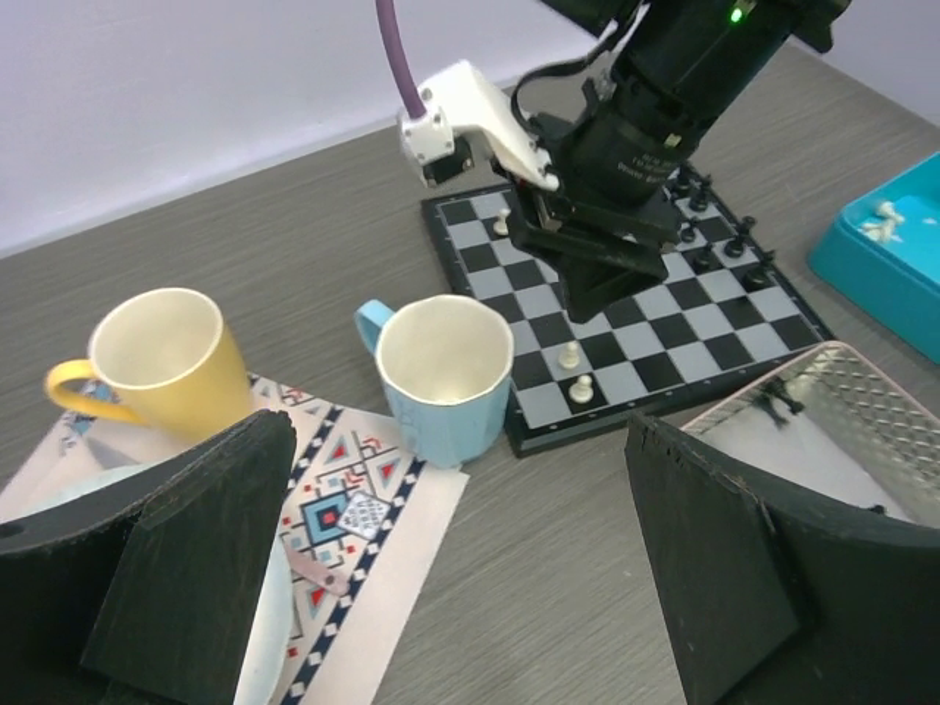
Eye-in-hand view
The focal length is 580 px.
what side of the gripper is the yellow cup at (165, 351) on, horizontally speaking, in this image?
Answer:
left
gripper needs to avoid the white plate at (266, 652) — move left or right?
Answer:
right
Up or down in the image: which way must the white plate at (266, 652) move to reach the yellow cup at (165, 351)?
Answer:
up
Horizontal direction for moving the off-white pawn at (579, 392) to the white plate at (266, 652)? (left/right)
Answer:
left
